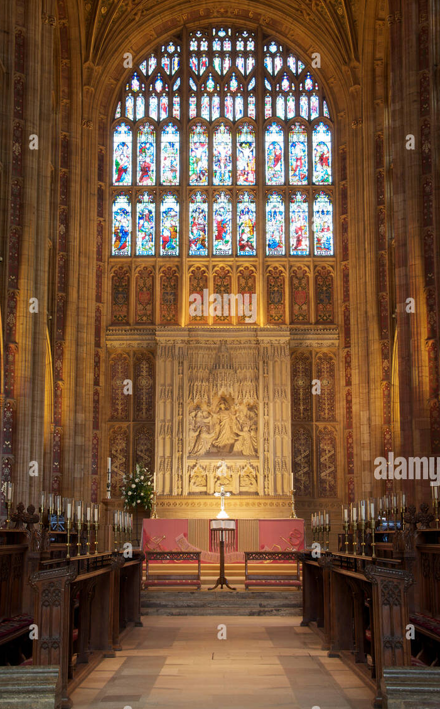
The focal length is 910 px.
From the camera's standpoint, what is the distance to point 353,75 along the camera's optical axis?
85.4ft

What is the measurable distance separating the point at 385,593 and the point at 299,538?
12.9 metres

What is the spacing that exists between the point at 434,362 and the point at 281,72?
13.6 m

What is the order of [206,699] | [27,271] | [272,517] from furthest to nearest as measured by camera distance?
1. [272,517]
2. [27,271]
3. [206,699]

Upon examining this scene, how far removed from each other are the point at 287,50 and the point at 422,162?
10.8 m

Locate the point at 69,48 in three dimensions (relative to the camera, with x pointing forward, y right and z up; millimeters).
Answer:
(25602, -4264, 8707)

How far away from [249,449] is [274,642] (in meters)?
13.2

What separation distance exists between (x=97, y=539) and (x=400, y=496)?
979 cm

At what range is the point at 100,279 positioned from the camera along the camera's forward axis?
87.3ft

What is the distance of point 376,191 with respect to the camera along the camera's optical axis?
24756 mm

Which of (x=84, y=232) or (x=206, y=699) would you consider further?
(x=84, y=232)

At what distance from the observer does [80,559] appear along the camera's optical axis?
9.80m

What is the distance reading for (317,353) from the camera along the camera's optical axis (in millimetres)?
26355

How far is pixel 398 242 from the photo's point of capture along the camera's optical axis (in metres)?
19.1

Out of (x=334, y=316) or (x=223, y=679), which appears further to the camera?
(x=334, y=316)

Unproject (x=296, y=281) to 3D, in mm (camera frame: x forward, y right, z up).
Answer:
(26812, 2270, 2177)

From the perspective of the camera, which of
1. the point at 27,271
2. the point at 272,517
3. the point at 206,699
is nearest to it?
the point at 206,699

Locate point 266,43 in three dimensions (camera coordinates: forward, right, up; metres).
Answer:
(28.14, 1.45, 9.73)

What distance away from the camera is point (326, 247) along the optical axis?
88.5ft

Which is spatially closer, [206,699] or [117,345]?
[206,699]

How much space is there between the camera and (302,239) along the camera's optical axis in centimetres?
2705

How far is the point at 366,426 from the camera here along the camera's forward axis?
2438 centimetres

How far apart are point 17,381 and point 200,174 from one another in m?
11.1
